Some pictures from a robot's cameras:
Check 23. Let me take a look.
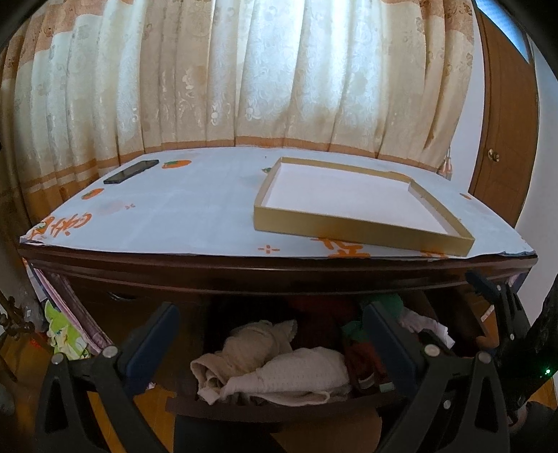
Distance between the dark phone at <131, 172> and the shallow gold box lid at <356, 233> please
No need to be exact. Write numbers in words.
Five hundred millimetres.

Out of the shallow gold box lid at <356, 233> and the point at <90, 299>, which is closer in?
The shallow gold box lid at <356, 233>.

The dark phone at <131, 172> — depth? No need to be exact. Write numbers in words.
Four hundred thirty millimetres.

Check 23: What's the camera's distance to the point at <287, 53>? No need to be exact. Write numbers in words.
Five hundred eighteen millimetres.

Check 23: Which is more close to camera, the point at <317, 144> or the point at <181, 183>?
The point at <181, 183>.

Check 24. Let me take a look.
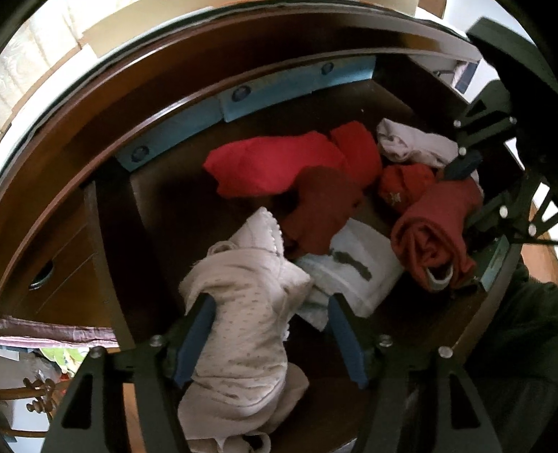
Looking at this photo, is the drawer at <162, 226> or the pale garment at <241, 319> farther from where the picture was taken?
The drawer.

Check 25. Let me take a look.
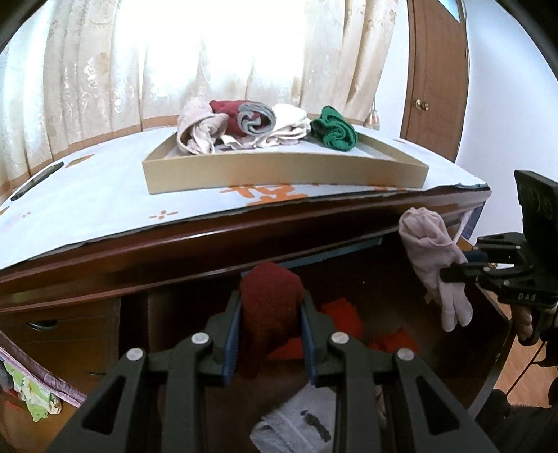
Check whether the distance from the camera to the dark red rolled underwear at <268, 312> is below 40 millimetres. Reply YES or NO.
NO.

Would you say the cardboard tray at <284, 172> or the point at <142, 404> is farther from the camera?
The cardboard tray at <284, 172>.

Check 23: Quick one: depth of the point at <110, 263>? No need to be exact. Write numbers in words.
One hundred eighty-seven millimetres.

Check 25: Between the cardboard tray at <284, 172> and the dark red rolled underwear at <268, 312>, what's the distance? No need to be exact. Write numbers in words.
One hundred twenty-five millimetres.

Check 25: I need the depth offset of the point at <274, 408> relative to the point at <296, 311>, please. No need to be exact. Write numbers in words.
Fifty-two millimetres.

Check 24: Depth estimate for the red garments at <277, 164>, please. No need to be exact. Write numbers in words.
One hundred sixty-five millimetres.

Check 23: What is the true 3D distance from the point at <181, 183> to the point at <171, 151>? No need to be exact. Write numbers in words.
Three hundred eighty-nine millimetres.

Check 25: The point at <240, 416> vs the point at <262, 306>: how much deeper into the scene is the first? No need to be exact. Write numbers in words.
Forty-eight millimetres.

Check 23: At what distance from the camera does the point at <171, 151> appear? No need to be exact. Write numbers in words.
Six hundred fifty-seven millimetres.

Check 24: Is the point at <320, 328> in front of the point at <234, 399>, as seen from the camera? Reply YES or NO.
NO.

